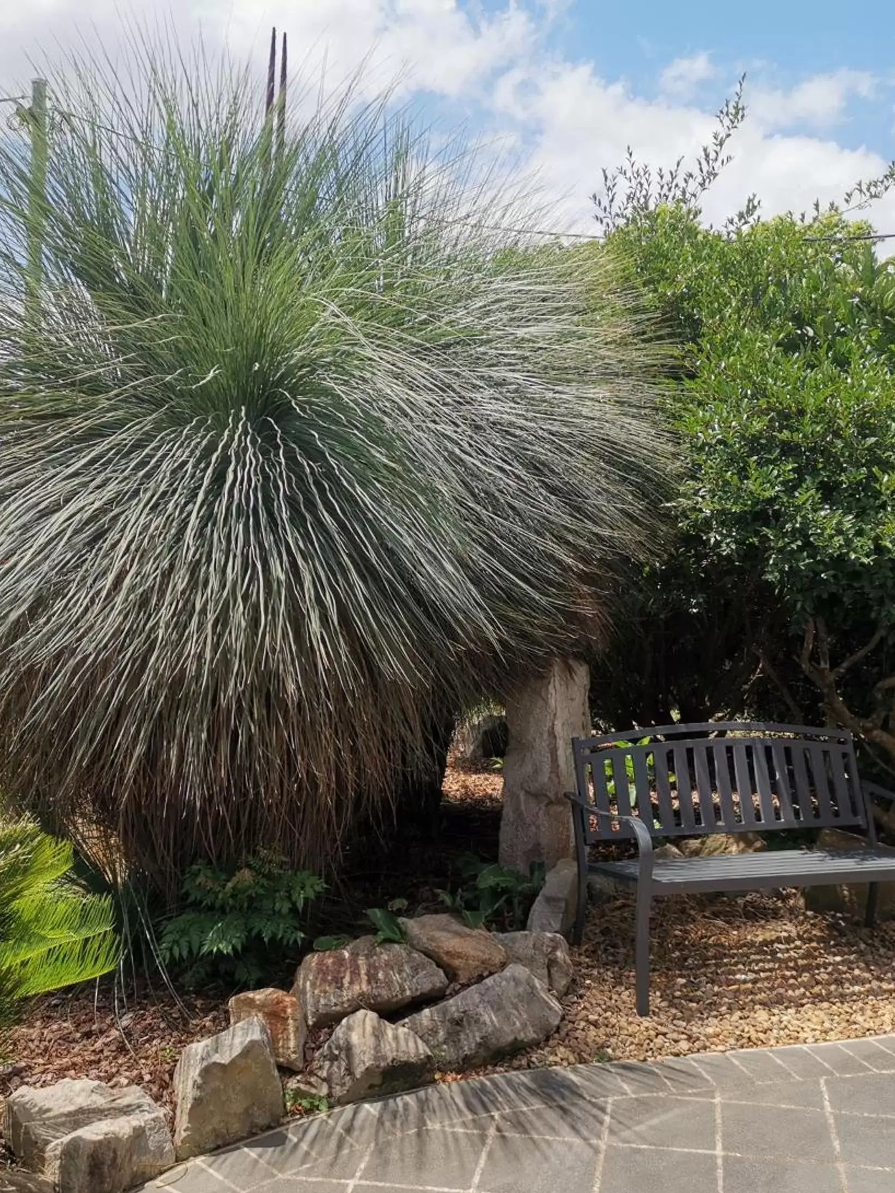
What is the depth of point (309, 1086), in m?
2.967
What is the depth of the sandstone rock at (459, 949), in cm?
342.2
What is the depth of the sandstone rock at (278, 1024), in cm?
306.6
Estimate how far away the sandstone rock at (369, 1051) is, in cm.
298.6
